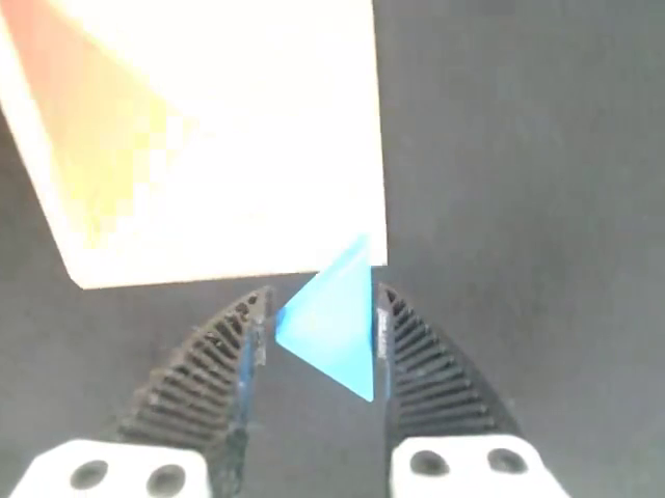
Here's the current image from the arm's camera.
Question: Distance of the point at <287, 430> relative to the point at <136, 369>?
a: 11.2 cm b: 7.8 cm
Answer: b

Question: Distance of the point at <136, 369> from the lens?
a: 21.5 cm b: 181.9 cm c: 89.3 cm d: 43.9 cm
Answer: a

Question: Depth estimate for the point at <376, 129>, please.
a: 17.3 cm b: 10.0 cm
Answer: a

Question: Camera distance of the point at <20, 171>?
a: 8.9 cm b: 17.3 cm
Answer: b

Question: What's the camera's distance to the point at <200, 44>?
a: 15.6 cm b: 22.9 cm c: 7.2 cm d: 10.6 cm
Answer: a

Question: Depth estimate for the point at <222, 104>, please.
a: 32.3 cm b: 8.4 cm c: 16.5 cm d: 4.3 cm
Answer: c

